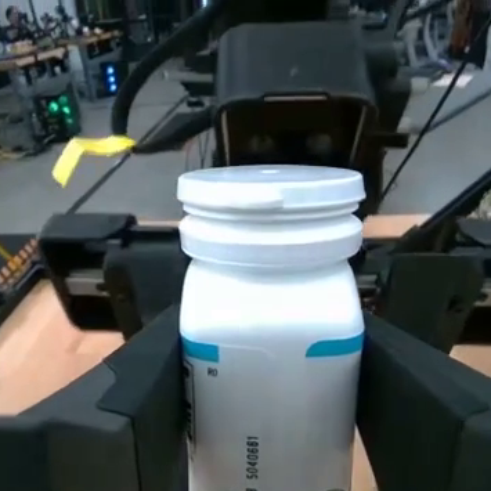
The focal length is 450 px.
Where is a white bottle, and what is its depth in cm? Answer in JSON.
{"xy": [270, 227], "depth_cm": 7.8}
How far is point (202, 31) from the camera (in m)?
0.19
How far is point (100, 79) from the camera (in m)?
5.62
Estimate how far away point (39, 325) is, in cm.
56.6
